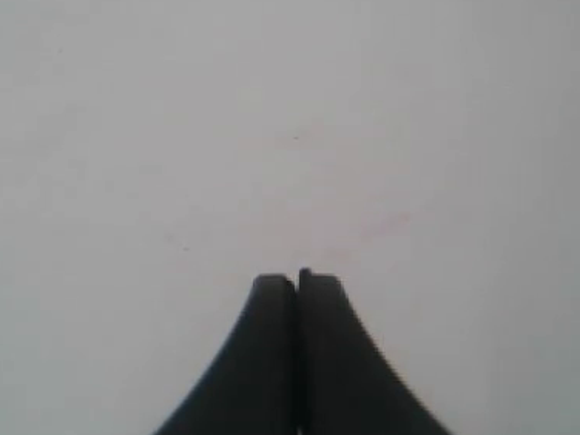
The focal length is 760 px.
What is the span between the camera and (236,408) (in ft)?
0.27

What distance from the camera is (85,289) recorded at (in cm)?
31.2

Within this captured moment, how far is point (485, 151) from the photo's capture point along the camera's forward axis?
349 mm

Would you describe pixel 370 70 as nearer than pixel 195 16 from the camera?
Yes

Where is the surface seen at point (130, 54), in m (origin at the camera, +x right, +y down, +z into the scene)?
(-0.086, -0.087, 0.399)

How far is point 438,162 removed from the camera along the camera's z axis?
34.5 centimetres

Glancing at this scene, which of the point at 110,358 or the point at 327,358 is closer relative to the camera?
the point at 327,358

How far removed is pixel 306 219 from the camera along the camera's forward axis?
329 mm

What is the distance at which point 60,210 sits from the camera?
33.7 cm

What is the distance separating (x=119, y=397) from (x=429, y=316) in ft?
0.39

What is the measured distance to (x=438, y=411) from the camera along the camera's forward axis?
277 mm

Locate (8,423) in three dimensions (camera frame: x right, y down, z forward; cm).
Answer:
(-10.0, 7.2, 28.1)

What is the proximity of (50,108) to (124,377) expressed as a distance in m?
0.15

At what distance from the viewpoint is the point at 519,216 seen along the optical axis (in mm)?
326

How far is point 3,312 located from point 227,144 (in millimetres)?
120

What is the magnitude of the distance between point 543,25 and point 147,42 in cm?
21.5

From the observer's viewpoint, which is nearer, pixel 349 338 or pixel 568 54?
pixel 349 338

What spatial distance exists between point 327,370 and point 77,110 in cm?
31.3

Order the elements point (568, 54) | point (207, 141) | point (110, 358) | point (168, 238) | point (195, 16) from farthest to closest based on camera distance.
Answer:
point (195, 16), point (568, 54), point (207, 141), point (168, 238), point (110, 358)

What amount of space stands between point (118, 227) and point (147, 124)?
0.06 metres

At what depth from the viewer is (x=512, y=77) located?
37.8 centimetres

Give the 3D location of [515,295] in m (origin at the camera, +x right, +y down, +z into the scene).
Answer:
(0.088, 0.030, 0.303)

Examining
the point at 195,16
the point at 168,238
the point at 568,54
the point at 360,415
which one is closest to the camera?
the point at 360,415
